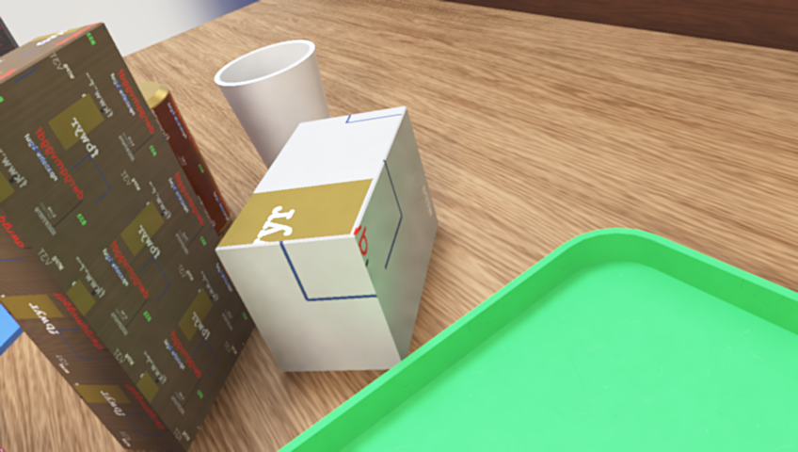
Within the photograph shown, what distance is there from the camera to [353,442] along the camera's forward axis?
264 mm

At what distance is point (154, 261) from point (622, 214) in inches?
9.86

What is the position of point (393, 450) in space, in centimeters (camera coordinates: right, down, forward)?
(-0.2, 9.5, 25.6)

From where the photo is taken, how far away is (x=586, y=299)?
29.6 cm

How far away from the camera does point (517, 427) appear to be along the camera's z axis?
0.817 ft

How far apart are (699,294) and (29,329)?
0.294 m

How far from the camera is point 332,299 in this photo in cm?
27.4

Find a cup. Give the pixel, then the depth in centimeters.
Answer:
(275, 94), 40.3 centimeters

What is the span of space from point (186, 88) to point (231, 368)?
549 mm

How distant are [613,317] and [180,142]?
0.293m

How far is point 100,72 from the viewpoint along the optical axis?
255mm

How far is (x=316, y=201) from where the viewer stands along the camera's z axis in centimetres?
28.0

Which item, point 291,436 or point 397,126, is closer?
point 291,436

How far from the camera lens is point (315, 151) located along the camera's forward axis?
324mm

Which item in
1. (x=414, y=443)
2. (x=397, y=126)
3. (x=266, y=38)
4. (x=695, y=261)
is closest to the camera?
(x=414, y=443)

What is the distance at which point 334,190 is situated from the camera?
0.929 feet

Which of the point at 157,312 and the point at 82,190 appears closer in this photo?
the point at 82,190

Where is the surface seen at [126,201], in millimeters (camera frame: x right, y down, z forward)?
(-118, -11, 264)
